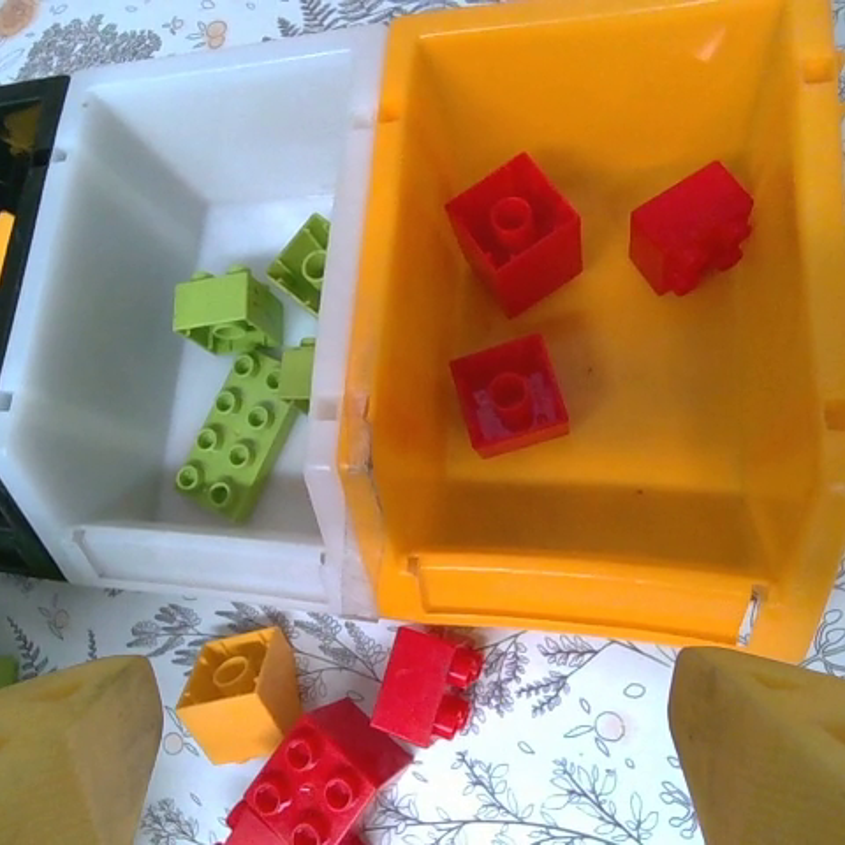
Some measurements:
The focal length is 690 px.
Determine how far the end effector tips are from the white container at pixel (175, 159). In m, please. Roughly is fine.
0.25m

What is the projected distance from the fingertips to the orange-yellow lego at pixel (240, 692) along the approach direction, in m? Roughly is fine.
0.10m

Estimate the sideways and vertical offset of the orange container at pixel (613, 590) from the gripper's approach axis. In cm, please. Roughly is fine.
right: 6cm / down: 5cm

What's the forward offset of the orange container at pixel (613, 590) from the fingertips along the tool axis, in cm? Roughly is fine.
8cm

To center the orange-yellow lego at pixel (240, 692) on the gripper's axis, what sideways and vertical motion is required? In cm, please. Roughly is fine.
left: 6cm / down: 11cm

